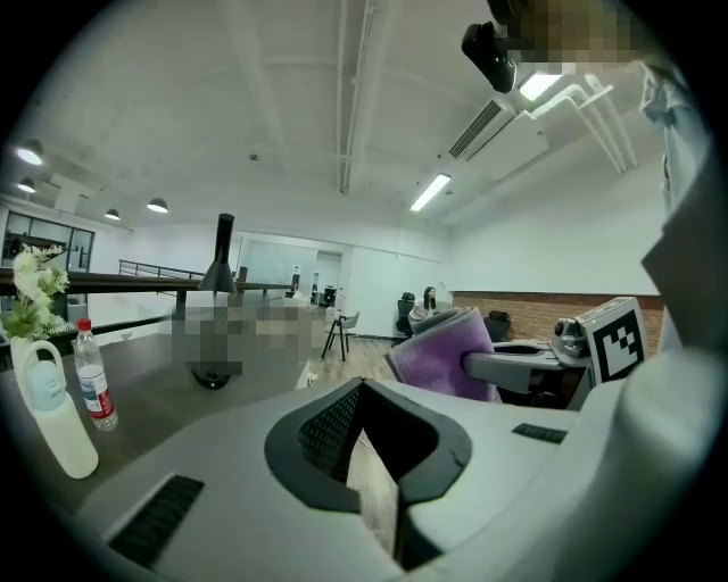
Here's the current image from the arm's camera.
Between the lamp at <216, 279> and the cloth at <445, 352>, the one that comes first in depth is the cloth.
The actual distance between the spot at <481, 184> and the cloth at <445, 352> is close to 3.60 m.
The distance between the lens and the spot at <473, 364> is 0.16 m.
By my estimate, the spot at <356, 330> is 3.87 m from the camera.
Between the spot at <509, 256> and the spot at <394, 204>, the greater distance from the camera belongs to the spot at <394, 204>.
The z-distance from the camera to the spot at <408, 229> is 3.90 m.
The distance from the camera to the spot at <481, 184> comes out to 2.42 m.
